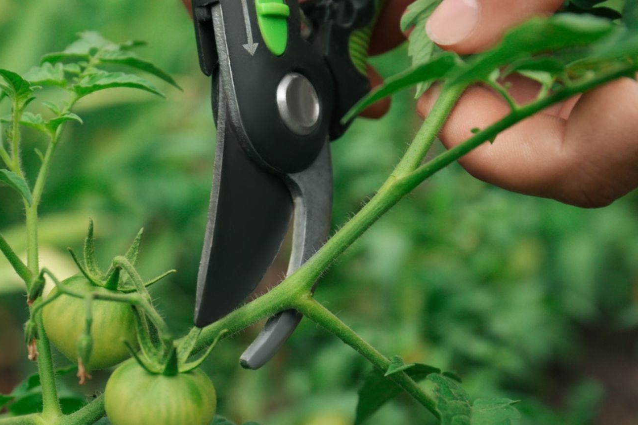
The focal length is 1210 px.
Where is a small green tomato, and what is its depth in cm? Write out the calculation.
Location: (159, 406)
Edges: (105, 397), (214, 415)
Apparent span = √((214 - 105)² + (415 - 397)²) = 110 px
Physical span ≈ 2.5 cm
Depth = focal length · physical span / apparent span = 1210 · 2.5 / 110 = 27.5 cm
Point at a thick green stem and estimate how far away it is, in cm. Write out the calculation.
Location: (364, 349)
Edges: (303, 300), (439, 414)
Apparent span = √((439 - 303)² + (414 - 300)²) = 177 px
Physical span ≈ 4.2 cm
Depth = focal length · physical span / apparent span = 1210 · 4.2 / 177 = 28.7 cm
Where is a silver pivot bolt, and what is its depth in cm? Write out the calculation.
Location: (298, 103)
Edges: (289, 73), (306, 135)
Apparent span = √((306 - 289)² + (135 - 73)²) = 64 px
Physical span ≈ 1.7 cm
Depth = focal length · physical span / apparent span = 1210 · 1.7 / 64 = 32.1 cm
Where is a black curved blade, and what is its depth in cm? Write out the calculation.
Location: (238, 228)
Edges: (222, 103), (224, 315)
Apparent span = √((224 - 222)² + (315 - 103)²) = 212 px
Physical span ≈ 5.4 cm
Depth = focal length · physical span / apparent span = 1210 · 5.4 / 212 = 30.8 cm
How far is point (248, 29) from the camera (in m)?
0.316
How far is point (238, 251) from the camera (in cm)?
30.7
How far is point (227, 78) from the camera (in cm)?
31.2
